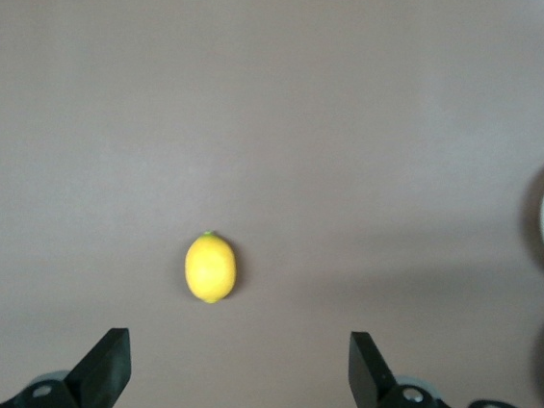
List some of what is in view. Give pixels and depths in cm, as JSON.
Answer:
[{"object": "lemon", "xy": [210, 267], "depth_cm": 46.5}]

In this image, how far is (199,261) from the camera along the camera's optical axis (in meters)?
0.47

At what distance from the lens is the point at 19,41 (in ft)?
1.72

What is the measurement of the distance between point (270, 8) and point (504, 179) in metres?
0.40

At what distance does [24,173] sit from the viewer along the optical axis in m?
0.52

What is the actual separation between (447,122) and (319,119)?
0.569ft

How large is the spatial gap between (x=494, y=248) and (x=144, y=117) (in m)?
0.52

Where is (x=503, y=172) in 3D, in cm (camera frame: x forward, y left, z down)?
(51.3, -31.5, -4.3)

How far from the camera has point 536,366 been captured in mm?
508

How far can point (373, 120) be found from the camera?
1.679 feet

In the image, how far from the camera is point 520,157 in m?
0.51

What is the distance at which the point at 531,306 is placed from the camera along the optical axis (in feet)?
1.68

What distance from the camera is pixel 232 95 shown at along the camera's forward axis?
51.7cm

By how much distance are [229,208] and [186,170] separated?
0.08 metres

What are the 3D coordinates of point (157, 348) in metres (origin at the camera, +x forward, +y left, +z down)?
(0.520, 0.162, 0.205)
